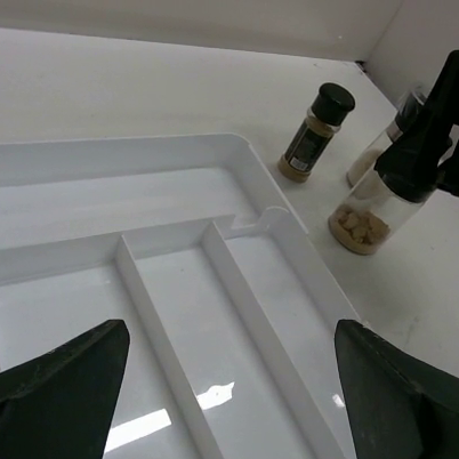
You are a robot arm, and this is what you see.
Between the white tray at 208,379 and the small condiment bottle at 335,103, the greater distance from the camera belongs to the small condiment bottle.
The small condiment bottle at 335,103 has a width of 3 cm.
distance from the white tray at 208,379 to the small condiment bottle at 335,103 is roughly 29 cm
